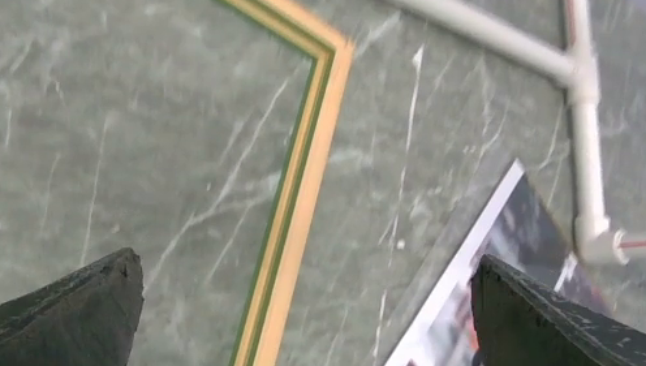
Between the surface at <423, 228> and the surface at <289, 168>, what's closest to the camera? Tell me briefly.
The surface at <289, 168>.
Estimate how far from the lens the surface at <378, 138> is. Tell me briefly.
The camera is 44.3 centimeters from the surface at <378, 138>.
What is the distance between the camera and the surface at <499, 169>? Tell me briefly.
The depth is 53.0 centimeters.
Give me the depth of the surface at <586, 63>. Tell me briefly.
61.5 centimeters from the camera.
